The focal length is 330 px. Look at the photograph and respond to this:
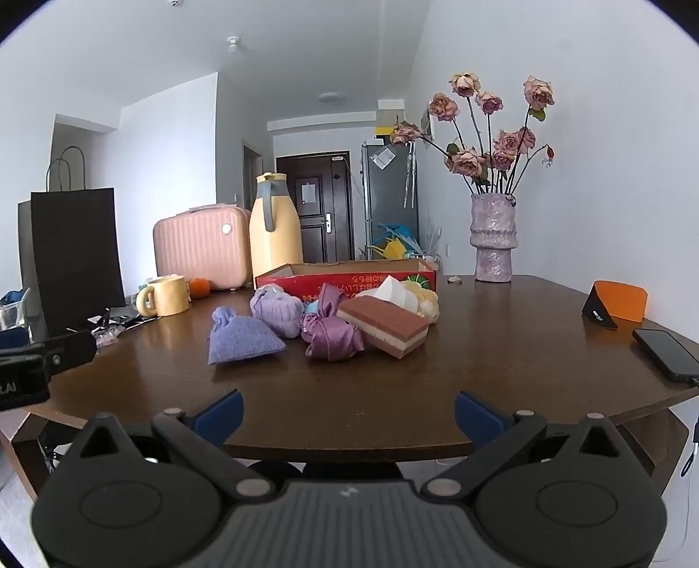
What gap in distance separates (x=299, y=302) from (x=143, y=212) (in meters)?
3.319

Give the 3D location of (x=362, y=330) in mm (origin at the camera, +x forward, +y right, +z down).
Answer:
(377, 13, 18)

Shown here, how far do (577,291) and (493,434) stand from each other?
76.3cm

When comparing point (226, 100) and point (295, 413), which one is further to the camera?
point (226, 100)

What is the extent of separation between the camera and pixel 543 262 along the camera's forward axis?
86.7cm

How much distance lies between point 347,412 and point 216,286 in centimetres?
71.1

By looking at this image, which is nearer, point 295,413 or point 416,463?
point 416,463

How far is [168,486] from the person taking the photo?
0.050m

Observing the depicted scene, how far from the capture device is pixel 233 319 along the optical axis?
420 millimetres

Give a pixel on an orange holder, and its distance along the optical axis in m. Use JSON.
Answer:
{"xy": [621, 302], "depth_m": 0.429}

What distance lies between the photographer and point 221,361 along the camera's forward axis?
0.347 meters

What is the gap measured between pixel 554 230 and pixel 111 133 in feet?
13.829

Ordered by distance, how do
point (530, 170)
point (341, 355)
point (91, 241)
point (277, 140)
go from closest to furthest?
point (341, 355)
point (91, 241)
point (530, 170)
point (277, 140)

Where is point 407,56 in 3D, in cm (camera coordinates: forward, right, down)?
(227.6, 52.5, -241.1)

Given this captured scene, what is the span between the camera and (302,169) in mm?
4685

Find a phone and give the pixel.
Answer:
(666, 354)

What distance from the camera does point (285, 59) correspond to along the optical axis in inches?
93.40

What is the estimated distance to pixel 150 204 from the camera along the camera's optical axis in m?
2.758

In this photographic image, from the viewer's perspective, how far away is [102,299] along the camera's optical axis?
59.3 centimetres
